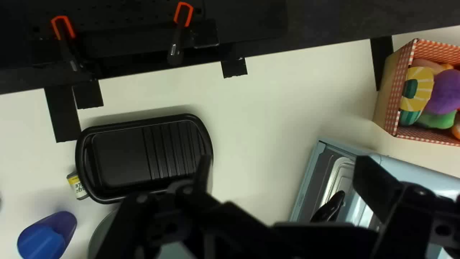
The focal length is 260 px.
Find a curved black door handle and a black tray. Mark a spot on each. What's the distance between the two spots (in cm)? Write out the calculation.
Curved black door handle: at (326, 213), depth ~ 40.3 cm
Black tray: at (138, 155), depth ~ 53.8 cm
Gap in the image plane ~ 34.4 cm
Depth gap = 53.8 - 40.3 = 13.5 cm
Total distance = sqrt(gap in the image plane**2 + depth gap**2) = sqrt(34.4**2 + 13.5**2) = 37.0 cm
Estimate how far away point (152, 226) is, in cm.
10.1
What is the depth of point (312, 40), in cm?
55.4
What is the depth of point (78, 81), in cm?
50.9
